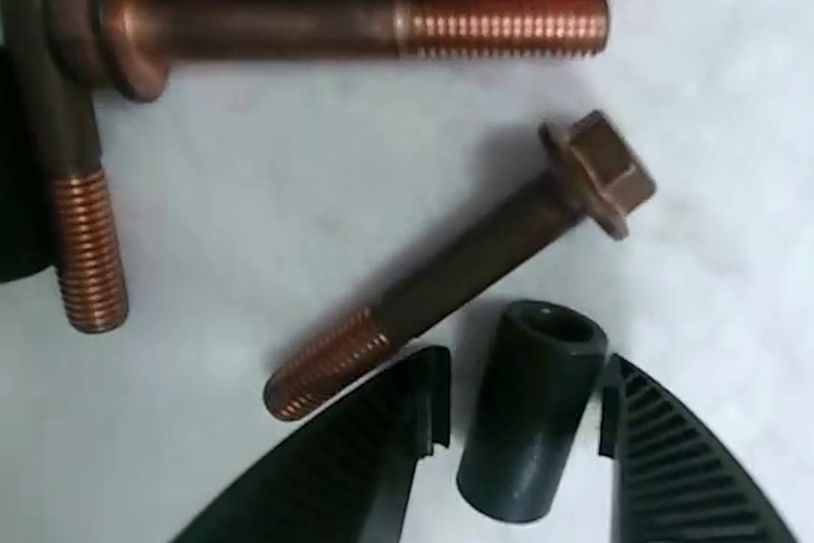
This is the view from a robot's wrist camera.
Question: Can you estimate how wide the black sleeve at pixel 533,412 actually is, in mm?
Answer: Around 19 mm, I'd say.

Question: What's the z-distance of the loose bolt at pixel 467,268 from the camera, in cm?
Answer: Depth: 11.6 cm.

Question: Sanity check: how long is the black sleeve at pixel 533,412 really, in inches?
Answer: Looks like 1.6 in.

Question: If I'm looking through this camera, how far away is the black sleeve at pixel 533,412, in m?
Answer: It's roughly 0.119 m from the lens.

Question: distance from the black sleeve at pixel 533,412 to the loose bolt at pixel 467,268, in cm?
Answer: About 2.8 cm apart.

